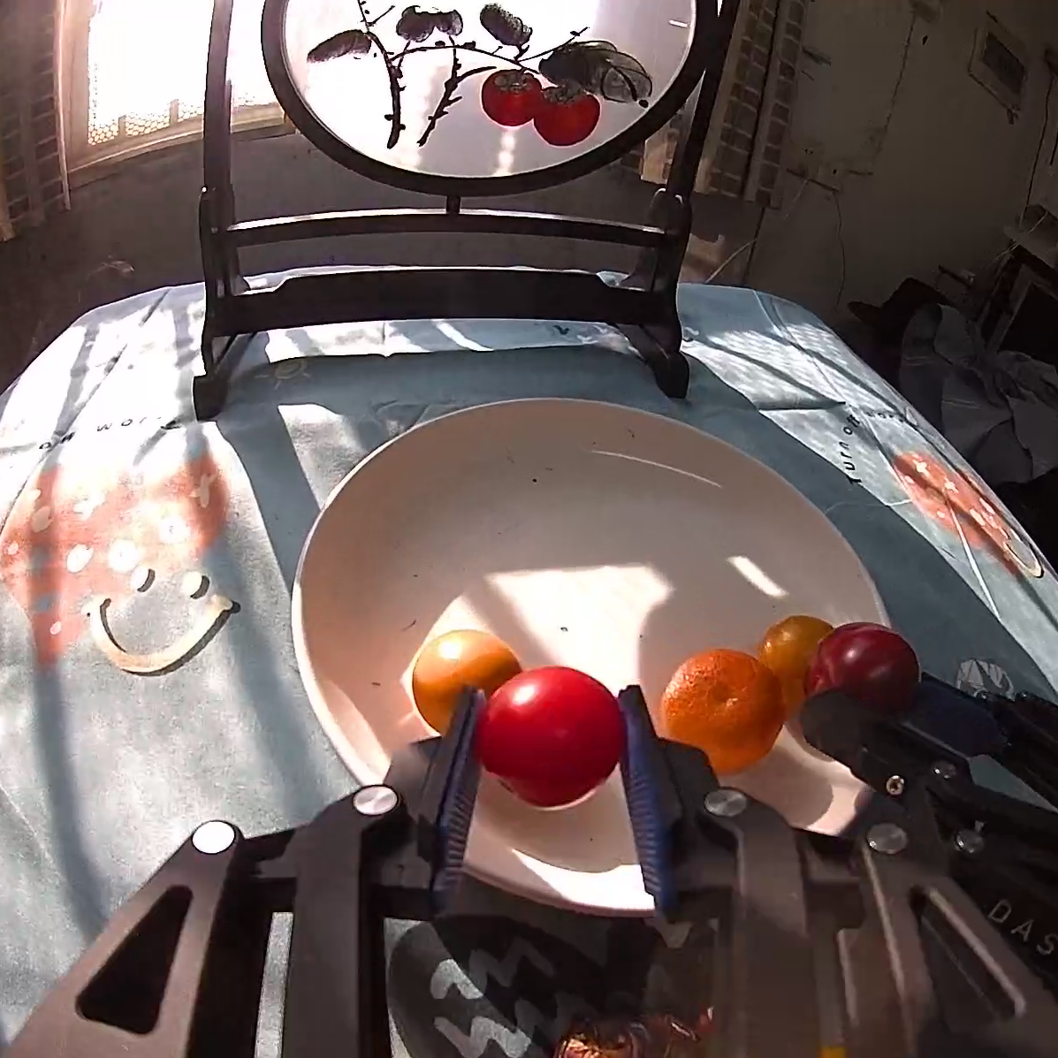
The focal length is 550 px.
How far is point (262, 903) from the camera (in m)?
0.063
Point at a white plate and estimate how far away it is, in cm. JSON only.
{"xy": [614, 540], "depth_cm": 26.6}
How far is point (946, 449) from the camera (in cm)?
42.8
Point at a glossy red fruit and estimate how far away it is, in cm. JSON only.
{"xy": [550, 732], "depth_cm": 10.1}
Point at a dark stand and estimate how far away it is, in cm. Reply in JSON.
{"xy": [638, 305], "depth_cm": 40.5}
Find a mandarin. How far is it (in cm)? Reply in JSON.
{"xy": [722, 704], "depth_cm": 17.2}
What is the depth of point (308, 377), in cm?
33.1
